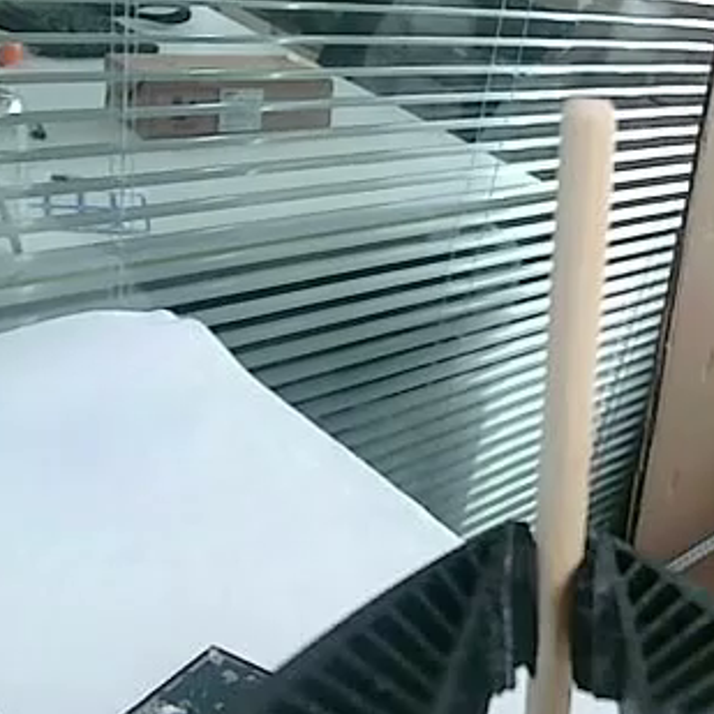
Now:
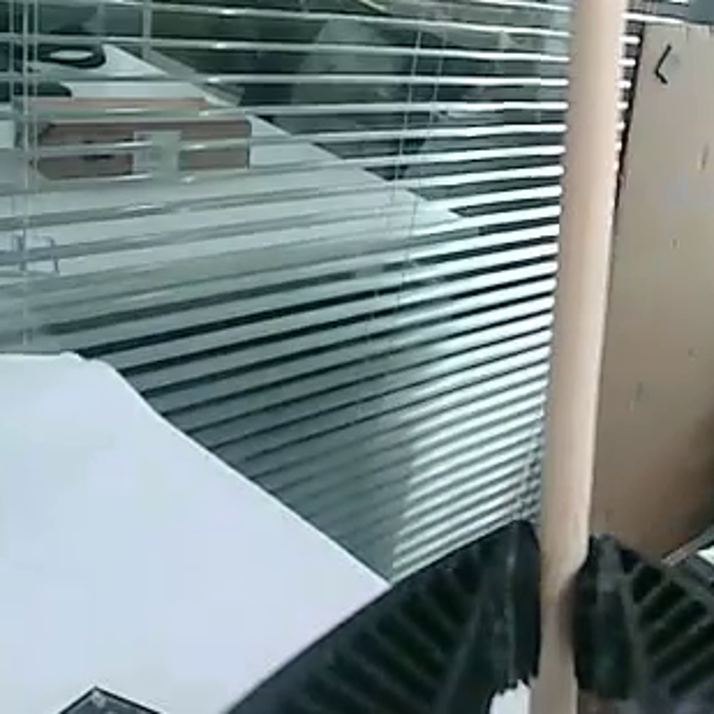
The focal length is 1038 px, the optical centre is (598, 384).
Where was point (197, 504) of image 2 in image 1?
[281, 459]
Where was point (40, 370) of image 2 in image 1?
[136, 328]
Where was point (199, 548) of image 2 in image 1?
[283, 502]
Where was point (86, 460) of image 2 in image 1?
[176, 414]
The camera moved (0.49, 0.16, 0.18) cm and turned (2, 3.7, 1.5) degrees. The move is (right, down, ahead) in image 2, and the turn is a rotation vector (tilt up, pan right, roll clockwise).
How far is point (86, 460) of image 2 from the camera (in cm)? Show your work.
In image 1: (176, 414)
Lens distortion: small
With the camera's turn undone = (176, 414) rotated by (-2, -3.7, -1.5) degrees = (96, 464)
Disparity in x = 96 - 86 = 10 px
Pixels from centre = 96 - 598 = -502 px
Depth = (focal length · move right - pixels from centre · move ahead) / disparity = (1038 · 0.49 - (-502) · 0.18) / 10 = (508.62 - (-90.36)) / 10 = 598.98 / 10 = 59.9 cm
